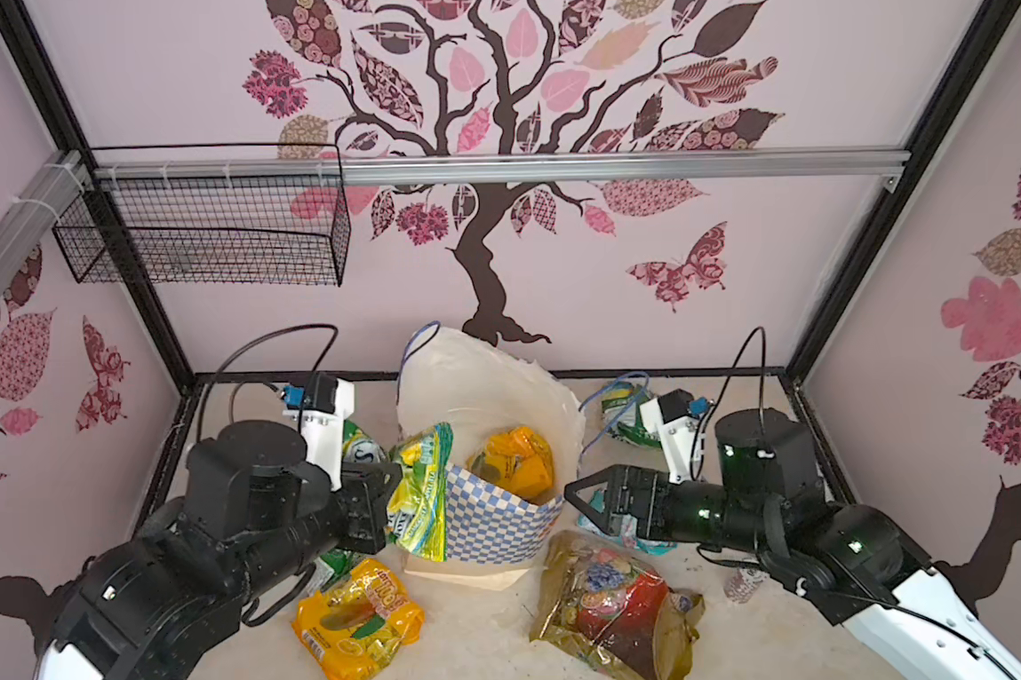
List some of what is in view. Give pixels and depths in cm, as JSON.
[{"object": "gold candy bag", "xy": [599, 600], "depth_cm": 87.7}]
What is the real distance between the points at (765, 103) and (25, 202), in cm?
98.5
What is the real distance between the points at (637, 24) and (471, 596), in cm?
79.9
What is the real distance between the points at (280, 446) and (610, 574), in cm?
58.4
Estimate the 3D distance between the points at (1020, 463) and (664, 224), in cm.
58.6
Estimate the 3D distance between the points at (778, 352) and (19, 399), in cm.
127.3
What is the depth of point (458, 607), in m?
0.946
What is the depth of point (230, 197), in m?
0.948
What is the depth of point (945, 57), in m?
0.841
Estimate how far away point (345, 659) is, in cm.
83.9
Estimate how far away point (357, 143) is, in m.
0.934
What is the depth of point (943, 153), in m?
0.902
